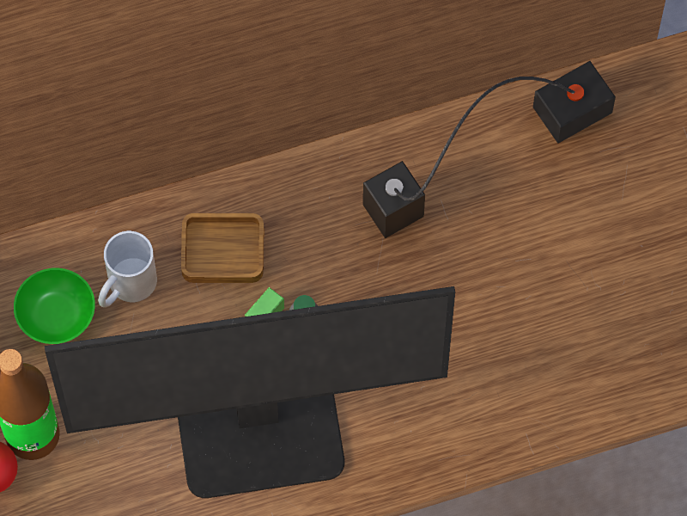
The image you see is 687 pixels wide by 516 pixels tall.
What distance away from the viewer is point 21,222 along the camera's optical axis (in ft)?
16.265

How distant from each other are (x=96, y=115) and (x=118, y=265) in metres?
0.493

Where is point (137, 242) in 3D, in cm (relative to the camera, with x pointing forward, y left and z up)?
(419.6, 28.8, 2.1)

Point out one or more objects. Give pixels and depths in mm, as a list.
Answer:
- mug (128,268): 4248 mm
- tray (222,248): 4261 mm

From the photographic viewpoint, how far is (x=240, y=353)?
3846 millimetres

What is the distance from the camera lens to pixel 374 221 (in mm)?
4271

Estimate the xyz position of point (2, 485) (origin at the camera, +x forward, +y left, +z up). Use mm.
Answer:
(4085, 466, -310)

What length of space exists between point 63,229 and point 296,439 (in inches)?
18.21

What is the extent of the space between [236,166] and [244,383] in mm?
464

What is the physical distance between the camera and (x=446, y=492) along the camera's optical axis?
4129 millimetres

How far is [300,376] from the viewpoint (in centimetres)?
396.4

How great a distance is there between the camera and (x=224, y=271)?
4.248m

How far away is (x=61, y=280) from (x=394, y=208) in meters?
0.482

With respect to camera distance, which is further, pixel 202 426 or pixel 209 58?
pixel 209 58

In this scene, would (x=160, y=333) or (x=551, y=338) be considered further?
(x=551, y=338)

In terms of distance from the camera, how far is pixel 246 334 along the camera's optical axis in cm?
378.9

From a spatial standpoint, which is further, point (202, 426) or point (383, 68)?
point (383, 68)

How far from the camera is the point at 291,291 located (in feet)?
13.909
